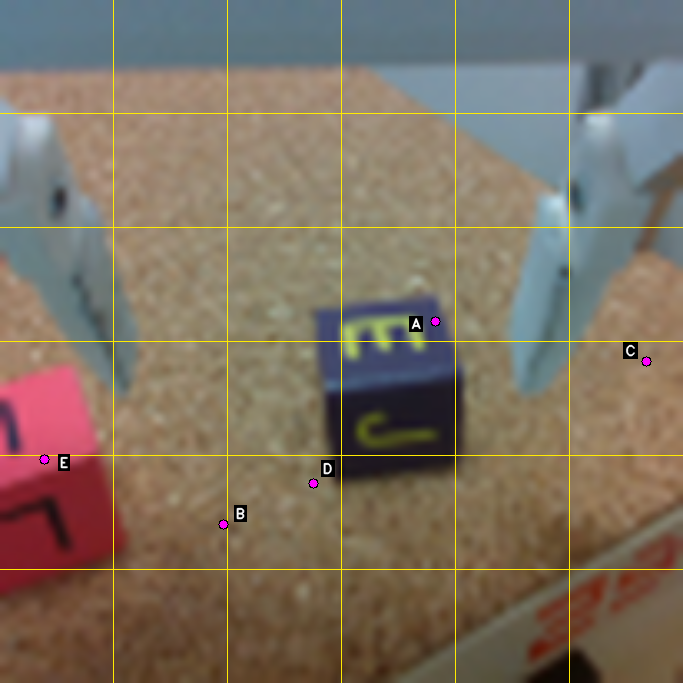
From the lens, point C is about 27.2 centimetres away.
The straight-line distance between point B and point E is 5.2 centimetres.
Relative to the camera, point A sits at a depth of 23.3 centimetres.
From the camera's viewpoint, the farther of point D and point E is point D.
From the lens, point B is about 23.0 centimetres away.
